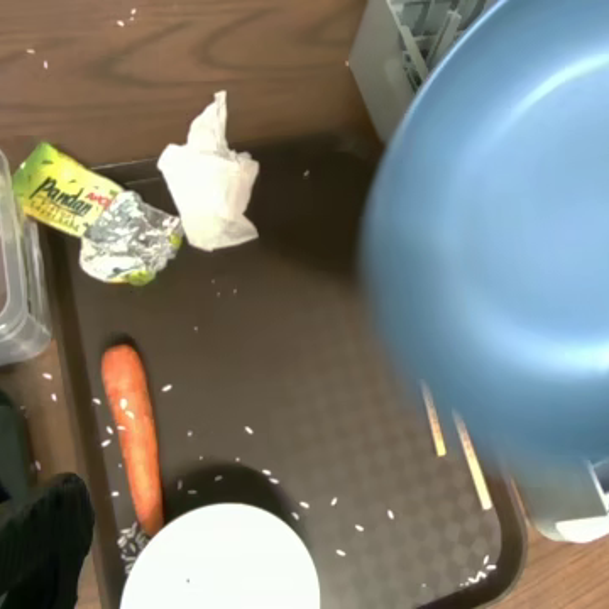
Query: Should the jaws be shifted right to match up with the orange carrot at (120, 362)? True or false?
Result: False.
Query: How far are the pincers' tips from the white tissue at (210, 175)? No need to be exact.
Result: Close to 39 cm.
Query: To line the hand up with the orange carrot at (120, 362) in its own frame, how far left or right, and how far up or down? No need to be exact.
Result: Move 16 cm to the left and 13 cm down.
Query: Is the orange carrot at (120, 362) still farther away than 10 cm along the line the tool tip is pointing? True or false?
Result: True.
